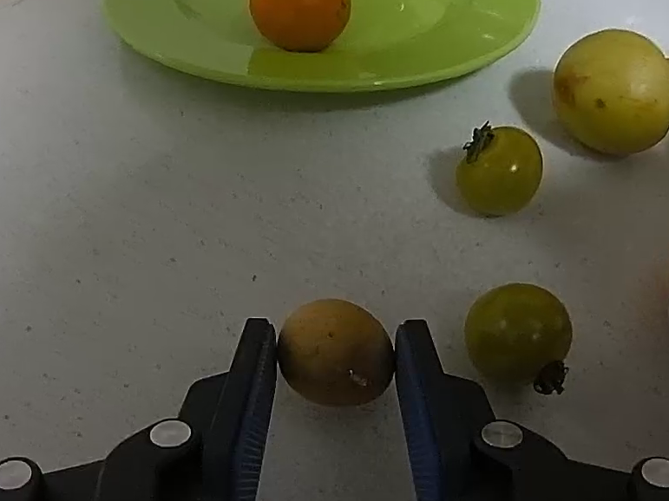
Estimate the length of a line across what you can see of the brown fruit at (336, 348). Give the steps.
True size ≈ 2.5 cm
Opposite edges: (336, 299), (336, 406)
Apparent size = 406 - 299 = 107 px
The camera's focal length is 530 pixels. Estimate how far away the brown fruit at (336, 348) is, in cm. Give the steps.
Depth = focal length × true size / apparent size = 530 × 2.5 / 107 = 12.4 cm
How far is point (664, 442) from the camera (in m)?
0.122
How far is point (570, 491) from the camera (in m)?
0.062
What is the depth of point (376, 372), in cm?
11.5
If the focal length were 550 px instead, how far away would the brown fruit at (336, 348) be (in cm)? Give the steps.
Depth = focal length × true size / apparent size = 550 × 2.5 / 107 = 12.9 cm
